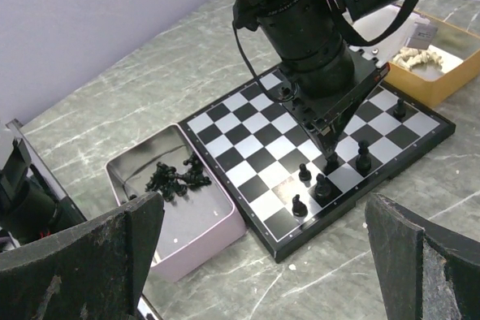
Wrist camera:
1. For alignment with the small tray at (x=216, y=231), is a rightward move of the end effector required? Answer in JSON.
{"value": false}
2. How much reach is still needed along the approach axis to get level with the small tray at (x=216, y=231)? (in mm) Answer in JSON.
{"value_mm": 106}
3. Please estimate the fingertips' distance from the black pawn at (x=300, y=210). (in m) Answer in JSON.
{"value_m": 0.260}
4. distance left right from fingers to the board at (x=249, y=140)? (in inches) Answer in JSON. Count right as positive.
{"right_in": -1.3}
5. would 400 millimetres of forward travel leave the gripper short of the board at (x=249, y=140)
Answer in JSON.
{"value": false}
